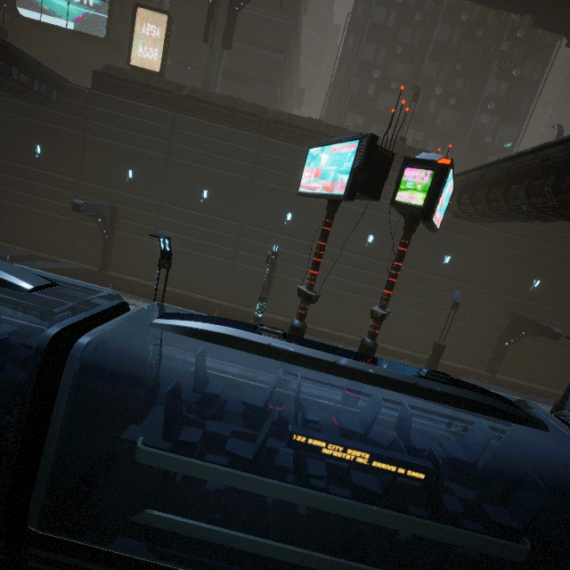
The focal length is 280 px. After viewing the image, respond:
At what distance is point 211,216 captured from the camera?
805 inches

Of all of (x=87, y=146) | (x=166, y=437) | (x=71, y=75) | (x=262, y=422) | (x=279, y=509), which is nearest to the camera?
(x=166, y=437)

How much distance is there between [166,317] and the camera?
455 centimetres

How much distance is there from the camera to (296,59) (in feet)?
109

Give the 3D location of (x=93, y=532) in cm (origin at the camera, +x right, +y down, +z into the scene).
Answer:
(-268, 347, 400)

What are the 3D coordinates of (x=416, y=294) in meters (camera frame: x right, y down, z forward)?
(9.61, 0.68, 20.84)

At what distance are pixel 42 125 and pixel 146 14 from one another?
1097cm

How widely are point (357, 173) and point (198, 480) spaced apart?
306 inches

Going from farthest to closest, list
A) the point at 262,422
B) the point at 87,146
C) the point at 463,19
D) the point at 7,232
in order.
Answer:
the point at 463,19 → the point at 7,232 → the point at 87,146 → the point at 262,422

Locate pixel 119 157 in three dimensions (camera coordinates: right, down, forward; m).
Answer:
(-11.62, -8.99, 20.05)

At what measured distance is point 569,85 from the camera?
63469mm

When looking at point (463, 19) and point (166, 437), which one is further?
point (463, 19)

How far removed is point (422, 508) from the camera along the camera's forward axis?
444 cm

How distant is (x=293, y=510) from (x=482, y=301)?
69.2ft

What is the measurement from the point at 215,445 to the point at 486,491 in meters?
5.15

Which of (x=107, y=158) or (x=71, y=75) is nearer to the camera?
(x=107, y=158)

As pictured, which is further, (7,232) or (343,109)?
(343,109)

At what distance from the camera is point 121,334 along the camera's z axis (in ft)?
15.5

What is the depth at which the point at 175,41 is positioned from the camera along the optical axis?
2769 cm

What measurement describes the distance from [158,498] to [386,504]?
368cm

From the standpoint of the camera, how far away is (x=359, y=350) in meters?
9.37

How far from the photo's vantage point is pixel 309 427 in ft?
18.3

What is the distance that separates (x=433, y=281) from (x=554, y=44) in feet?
90.4
